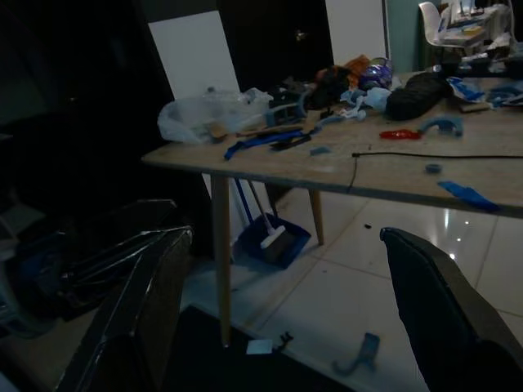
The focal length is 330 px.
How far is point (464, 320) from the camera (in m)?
0.07
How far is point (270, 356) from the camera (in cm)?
102.7
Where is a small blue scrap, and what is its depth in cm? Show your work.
Pixel: (364, 351)
Opposite edges: (342, 376), (379, 343)
Size in pixels = sqrt((379 - 342)**2 + (376 - 343)**2) = 50 px
Actual size ~ 14.7 cm
Distance from the camera = focal length * actual size / size in pixels = 330 * 14.7 / 50 = 97.0 cm
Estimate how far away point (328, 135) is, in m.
0.64
